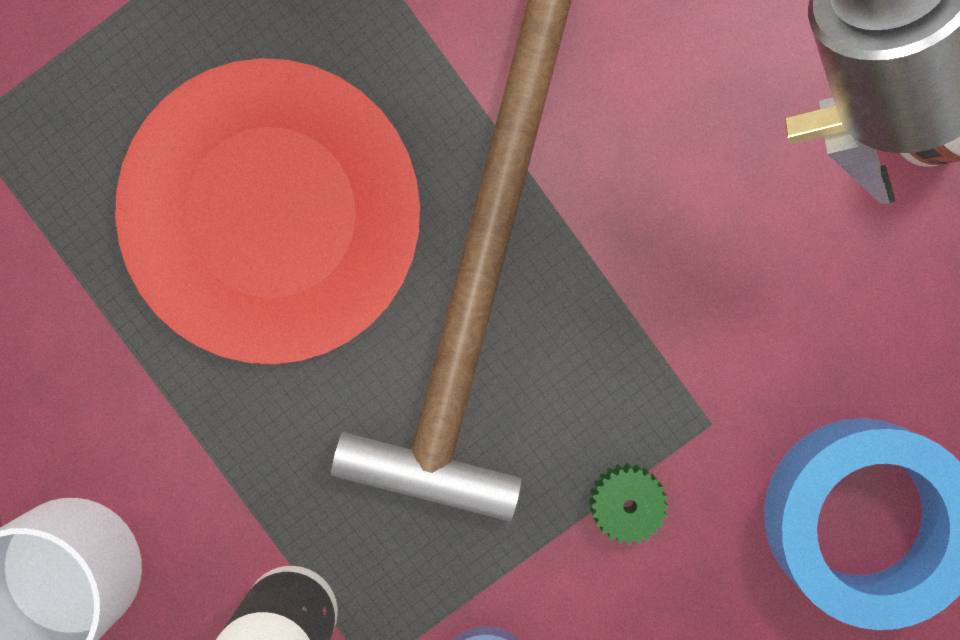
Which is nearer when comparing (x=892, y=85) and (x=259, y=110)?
(x=892, y=85)

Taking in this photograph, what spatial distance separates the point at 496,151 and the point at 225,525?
0.913 feet

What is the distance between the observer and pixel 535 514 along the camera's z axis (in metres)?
0.811

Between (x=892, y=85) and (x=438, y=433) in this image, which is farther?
(x=438, y=433)

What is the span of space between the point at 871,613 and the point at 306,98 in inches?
17.41

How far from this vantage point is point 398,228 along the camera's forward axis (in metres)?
0.789

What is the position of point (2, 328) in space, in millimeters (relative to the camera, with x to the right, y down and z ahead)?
(-287, 5, 805)

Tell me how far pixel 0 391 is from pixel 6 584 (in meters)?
0.117

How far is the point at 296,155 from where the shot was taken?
796 millimetres

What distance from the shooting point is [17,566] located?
809 millimetres

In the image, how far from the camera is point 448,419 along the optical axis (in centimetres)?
78.3

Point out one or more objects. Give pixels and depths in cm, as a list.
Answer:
- plate (267, 211): 79.7 cm

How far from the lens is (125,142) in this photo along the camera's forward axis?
2.622ft

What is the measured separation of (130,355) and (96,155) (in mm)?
121

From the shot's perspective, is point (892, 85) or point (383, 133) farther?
point (383, 133)

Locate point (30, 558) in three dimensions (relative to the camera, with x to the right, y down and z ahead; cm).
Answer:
(-27.1, 14.4, 80.8)

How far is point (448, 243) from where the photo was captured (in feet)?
2.633

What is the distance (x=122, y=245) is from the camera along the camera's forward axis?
2.586 feet
